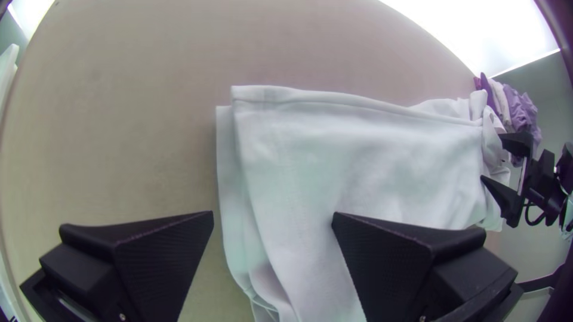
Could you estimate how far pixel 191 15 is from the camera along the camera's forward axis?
137mm

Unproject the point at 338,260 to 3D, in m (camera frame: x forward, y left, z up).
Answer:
(0.119, -0.043, -0.062)

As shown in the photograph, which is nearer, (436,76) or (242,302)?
(242,302)

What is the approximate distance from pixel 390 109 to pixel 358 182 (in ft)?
0.247

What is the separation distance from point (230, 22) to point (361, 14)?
17.7 cm

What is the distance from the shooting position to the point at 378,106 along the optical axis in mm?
146

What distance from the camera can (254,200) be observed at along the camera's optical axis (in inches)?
4.54

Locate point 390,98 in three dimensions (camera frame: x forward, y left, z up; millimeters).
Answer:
(185, -126, 71)

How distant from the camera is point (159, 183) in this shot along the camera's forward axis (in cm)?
12.1

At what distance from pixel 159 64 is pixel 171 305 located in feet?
0.512

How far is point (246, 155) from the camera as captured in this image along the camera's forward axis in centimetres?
11.5

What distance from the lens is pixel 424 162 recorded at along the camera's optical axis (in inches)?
6.01

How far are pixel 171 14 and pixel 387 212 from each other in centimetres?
25.1

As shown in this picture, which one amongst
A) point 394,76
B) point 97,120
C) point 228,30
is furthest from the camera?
point 394,76

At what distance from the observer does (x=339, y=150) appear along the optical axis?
0.128m

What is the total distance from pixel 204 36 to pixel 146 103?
7.2 cm

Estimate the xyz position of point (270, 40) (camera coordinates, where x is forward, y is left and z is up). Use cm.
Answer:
(15.4, 0.1, 10.7)

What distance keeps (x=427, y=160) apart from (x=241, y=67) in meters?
0.185

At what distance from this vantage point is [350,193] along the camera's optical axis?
0.130 metres

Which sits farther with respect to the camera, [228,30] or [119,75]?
[228,30]

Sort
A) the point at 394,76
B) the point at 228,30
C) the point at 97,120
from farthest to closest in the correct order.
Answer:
the point at 394,76 → the point at 228,30 → the point at 97,120

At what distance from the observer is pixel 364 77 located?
0.584 feet

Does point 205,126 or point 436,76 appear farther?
point 436,76
